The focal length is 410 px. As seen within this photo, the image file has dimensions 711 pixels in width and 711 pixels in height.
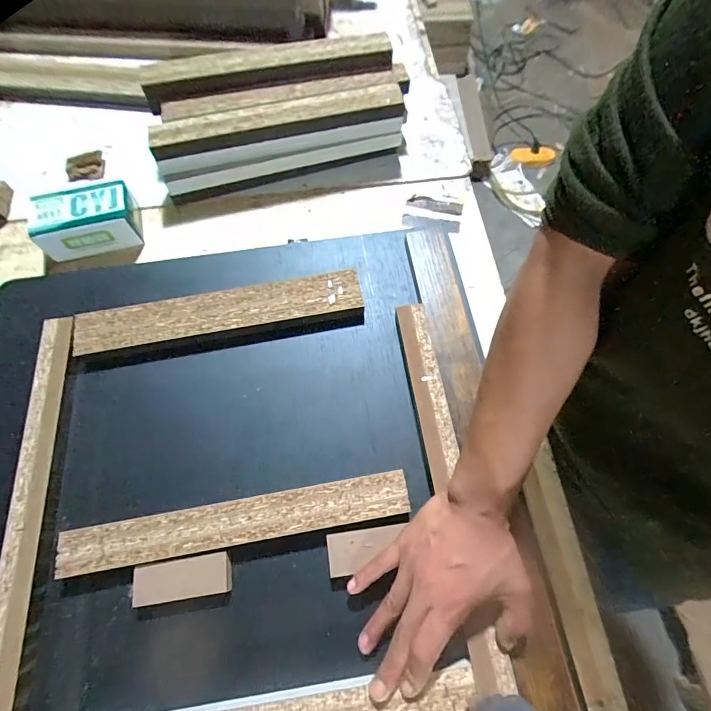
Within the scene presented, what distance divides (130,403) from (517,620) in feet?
1.331

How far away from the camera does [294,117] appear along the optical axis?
1.646ft

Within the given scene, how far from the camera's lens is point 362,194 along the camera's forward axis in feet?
1.853

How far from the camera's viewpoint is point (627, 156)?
0.666ft

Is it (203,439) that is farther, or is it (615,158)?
(203,439)

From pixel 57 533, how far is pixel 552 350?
17.71 inches

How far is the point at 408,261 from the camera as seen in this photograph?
49.6 cm

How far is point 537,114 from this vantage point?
200.1 centimetres

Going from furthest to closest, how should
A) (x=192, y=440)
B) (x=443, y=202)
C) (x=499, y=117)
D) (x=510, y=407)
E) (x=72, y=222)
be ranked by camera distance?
1. (x=499, y=117)
2. (x=443, y=202)
3. (x=72, y=222)
4. (x=192, y=440)
5. (x=510, y=407)

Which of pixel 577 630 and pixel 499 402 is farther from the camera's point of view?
pixel 577 630

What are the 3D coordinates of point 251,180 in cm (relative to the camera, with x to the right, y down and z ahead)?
(-13.8, -23.1, 54.7)

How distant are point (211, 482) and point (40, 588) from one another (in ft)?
0.521

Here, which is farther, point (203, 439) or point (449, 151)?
point (449, 151)

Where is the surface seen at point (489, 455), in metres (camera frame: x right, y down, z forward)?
(0.103, 0.077, 0.318)

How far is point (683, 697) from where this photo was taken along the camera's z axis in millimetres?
955

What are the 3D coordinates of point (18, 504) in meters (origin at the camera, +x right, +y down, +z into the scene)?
(-0.308, 0.136, 0.377)

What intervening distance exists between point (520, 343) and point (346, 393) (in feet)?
0.654

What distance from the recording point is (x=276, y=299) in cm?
45.6

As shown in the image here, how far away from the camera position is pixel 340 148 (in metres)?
0.546

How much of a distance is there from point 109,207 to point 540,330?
48.9 centimetres

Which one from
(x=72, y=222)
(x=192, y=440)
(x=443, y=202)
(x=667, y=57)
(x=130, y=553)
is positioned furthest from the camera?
(x=443, y=202)

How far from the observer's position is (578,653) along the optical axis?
0.360m

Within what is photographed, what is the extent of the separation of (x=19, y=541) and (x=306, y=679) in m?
0.278
